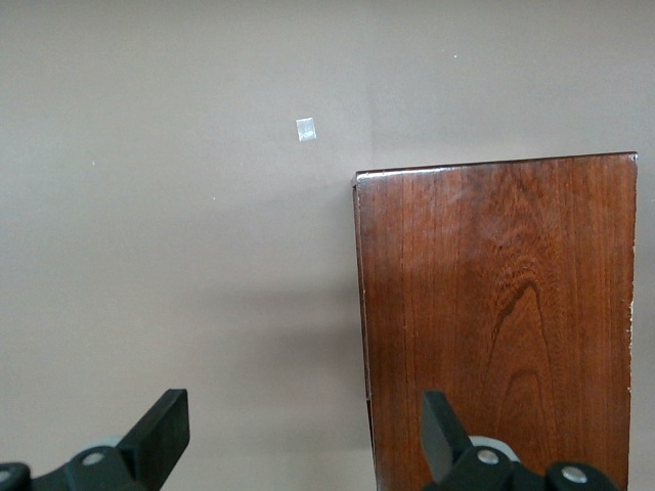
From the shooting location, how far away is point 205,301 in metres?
0.600

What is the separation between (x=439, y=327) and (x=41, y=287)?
1.939 feet

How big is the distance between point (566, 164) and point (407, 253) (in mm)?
165

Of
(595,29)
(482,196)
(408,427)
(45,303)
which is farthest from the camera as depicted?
(45,303)

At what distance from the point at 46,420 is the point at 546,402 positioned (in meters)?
0.722

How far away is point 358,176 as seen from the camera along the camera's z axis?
366mm

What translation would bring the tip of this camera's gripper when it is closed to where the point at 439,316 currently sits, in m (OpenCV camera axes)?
(0.115, 0.002, 0.216)

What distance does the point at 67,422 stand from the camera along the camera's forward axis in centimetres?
63.1

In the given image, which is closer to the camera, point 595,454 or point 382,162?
point 595,454

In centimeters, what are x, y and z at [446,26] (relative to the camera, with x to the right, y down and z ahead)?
(15.9, -30.7, 54.0)

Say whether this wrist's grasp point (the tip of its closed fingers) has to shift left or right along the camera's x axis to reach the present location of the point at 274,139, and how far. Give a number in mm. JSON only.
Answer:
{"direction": "left", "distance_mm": 69}

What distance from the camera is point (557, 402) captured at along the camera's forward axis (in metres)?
0.392

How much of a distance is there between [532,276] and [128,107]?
56.5cm

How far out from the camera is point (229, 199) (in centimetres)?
57.8

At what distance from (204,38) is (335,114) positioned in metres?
0.210

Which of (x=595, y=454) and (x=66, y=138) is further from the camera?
(x=66, y=138)

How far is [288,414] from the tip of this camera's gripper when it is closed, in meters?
0.501

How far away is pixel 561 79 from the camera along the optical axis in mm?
546

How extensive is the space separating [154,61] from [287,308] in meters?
0.400

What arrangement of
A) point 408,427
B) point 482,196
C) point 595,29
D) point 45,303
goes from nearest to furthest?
point 482,196, point 408,427, point 595,29, point 45,303

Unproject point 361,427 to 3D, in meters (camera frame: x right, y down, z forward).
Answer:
(0.049, 0.279, 0.622)

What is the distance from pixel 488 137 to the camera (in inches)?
22.01

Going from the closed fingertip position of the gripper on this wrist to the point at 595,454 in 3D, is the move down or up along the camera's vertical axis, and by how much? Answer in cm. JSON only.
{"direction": "down", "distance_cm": 14.6}

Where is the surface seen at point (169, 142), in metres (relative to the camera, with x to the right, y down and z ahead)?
(-0.232, -0.155, 0.569)

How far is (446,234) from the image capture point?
369 mm

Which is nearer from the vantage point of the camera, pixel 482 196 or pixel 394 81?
pixel 482 196

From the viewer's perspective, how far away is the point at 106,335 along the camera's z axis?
610 millimetres
